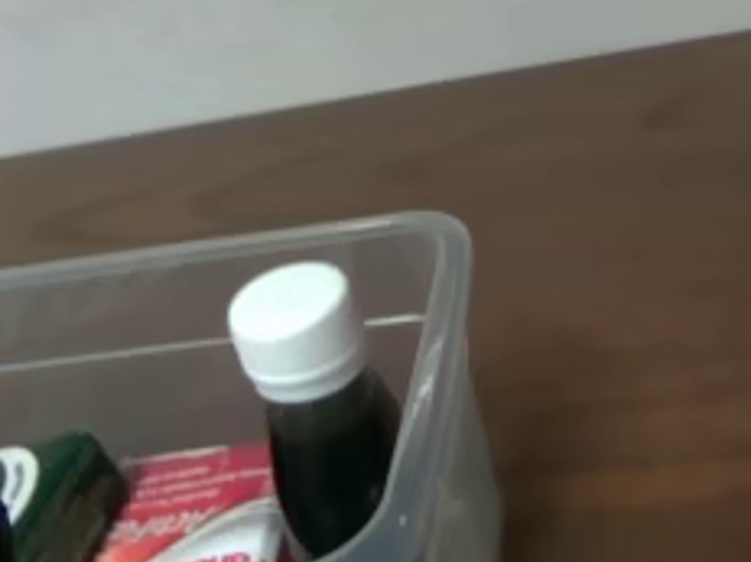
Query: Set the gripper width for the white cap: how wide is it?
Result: 2.7 centimeters
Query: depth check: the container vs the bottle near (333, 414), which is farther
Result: The container
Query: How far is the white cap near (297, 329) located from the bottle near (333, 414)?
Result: 2.3 centimeters
